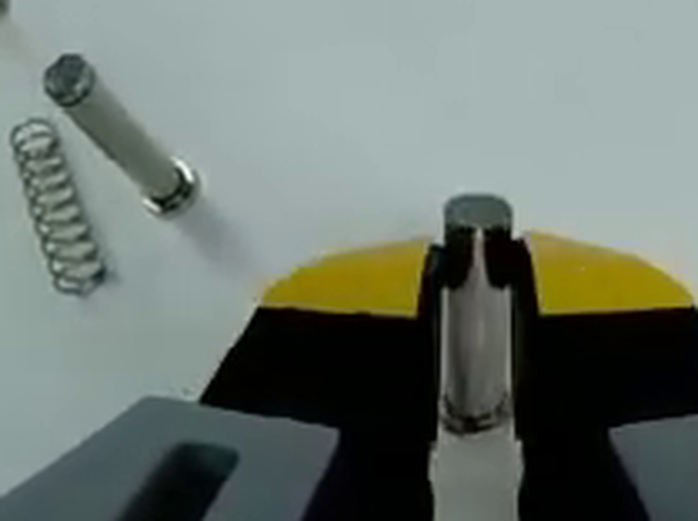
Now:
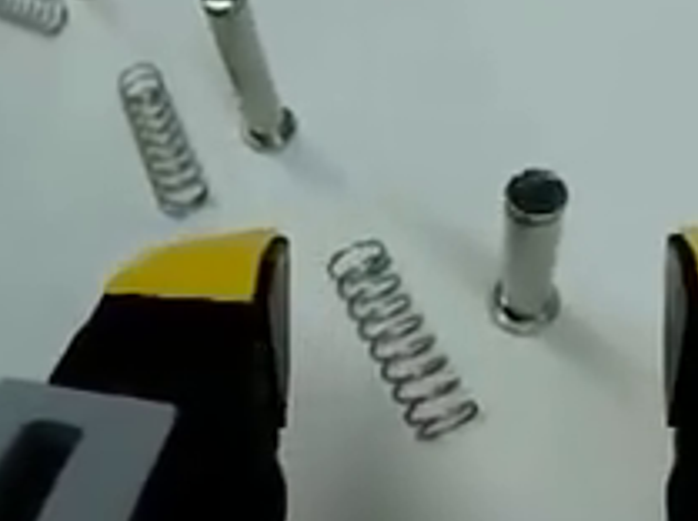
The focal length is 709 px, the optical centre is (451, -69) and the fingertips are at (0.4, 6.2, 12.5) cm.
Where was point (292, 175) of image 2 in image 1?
[194, 241]
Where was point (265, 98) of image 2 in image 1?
[153, 163]
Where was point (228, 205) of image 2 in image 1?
[133, 279]
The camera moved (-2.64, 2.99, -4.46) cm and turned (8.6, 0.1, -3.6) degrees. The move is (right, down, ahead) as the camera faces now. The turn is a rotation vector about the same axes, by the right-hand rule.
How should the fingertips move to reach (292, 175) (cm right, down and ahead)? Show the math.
Match in image 1: (194, 241)
Lens distortion: too large to triangulate
Depth ≈ 19.4 cm
Right of the camera ≈ -4.6 cm
Down from the camera ≈ 7.1 cm
From the fingertips = (right, down, depth) - fingertips = (-4.6, 7.1, 19.4) - (0.4, 6.2, 12.5) = (-5.0, 0.9, 6.9) cm
Between the fingers? no
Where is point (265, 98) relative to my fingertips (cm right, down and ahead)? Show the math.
Match in image 1: (153, 163)
Lens distortion: too large to triangulate
Depth ≈ 19.3 cm
Right of the camera ≈ -5.3 cm
Down from the camera ≈ 4.8 cm
From the fingertips = (right, down, depth) - fingertips = (-5.3, 4.8, 19.3) - (0.4, 6.2, 12.5) = (-5.7, -1.4, 6.8) cm
Between the fingers? no
